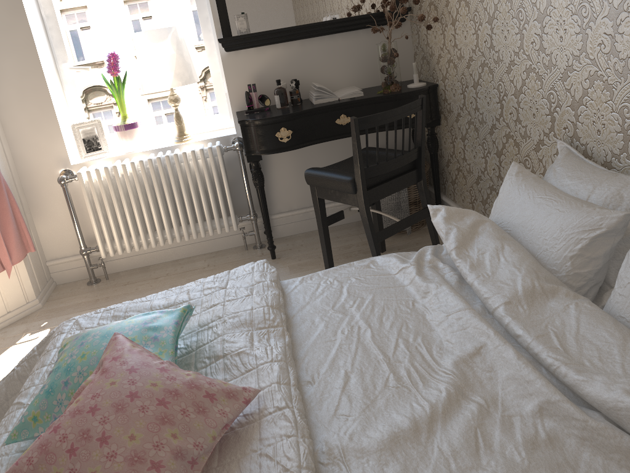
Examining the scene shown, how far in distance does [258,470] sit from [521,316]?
69 cm

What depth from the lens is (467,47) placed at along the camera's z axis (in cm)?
244

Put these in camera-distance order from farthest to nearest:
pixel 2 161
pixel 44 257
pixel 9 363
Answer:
pixel 44 257
pixel 2 161
pixel 9 363

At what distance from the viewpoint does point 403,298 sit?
5.10ft

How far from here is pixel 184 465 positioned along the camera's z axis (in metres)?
0.99

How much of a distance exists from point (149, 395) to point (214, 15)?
242 cm

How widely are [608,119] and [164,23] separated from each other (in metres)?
2.49

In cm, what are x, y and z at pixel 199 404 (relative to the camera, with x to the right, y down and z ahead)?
(-22, 31, 106)

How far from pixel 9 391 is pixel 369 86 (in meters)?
2.38

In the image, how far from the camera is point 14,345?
2684 millimetres

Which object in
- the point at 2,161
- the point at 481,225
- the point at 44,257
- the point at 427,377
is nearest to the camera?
the point at 427,377

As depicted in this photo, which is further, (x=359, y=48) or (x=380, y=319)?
(x=359, y=48)

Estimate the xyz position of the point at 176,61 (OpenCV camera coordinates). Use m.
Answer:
(-0.76, -0.96, 2.91)

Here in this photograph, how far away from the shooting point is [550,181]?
170 centimetres

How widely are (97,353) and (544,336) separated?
3.24ft

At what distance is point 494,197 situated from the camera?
2545mm

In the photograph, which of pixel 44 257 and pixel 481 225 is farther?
pixel 44 257

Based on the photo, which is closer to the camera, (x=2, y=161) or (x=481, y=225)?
(x=481, y=225)

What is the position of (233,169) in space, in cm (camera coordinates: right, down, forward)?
(-49, -40, 323)

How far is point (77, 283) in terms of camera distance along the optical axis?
3261mm

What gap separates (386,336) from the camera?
140 centimetres

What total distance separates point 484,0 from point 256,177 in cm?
143

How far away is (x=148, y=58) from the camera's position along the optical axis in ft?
9.47
